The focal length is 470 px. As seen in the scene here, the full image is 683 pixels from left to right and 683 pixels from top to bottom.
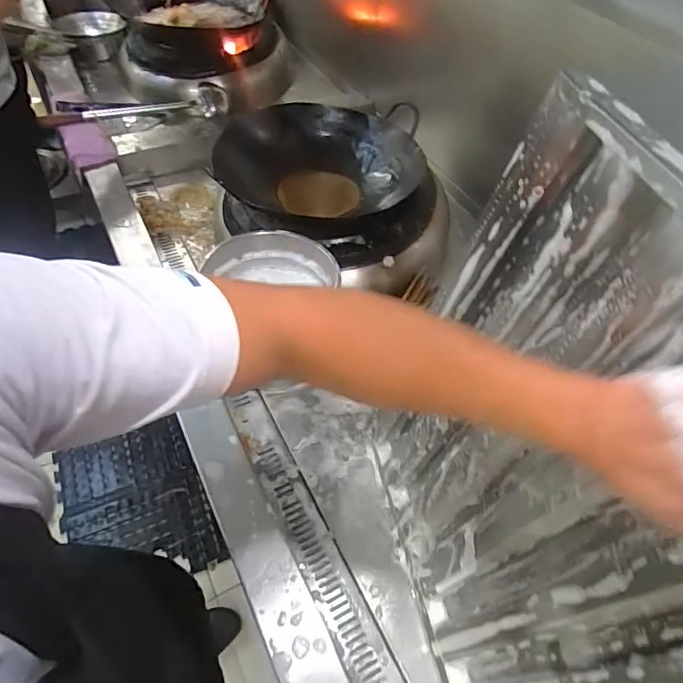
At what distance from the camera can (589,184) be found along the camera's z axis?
0.380 meters

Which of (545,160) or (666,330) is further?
(545,160)

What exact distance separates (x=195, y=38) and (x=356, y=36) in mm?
560

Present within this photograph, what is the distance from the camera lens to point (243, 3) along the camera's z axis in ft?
4.795

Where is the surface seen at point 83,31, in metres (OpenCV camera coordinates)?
(-0.826, -0.991, 1.507)

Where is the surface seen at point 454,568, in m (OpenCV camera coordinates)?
(0.142, 0.285, 0.593)

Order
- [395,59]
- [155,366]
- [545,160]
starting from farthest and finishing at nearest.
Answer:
1. [395,59]
2. [545,160]
3. [155,366]

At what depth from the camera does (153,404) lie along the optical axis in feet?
0.949

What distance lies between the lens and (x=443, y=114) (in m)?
1.461

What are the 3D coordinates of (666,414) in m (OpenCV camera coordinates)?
(0.202, 0.045, 0.293)

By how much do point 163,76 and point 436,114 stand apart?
81.7cm

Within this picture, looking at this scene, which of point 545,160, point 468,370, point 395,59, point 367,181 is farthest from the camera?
point 395,59

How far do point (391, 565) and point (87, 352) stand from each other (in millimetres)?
610

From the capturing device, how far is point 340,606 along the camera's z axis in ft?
2.236

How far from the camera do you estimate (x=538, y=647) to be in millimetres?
480

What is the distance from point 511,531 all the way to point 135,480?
1240mm

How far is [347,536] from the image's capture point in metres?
0.740

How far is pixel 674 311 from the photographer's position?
1.123 feet

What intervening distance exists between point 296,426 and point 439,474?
30.9 cm

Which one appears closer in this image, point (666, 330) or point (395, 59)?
point (666, 330)

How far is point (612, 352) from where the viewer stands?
0.374 meters

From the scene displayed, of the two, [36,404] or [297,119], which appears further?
[297,119]

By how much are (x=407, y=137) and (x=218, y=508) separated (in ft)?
2.794
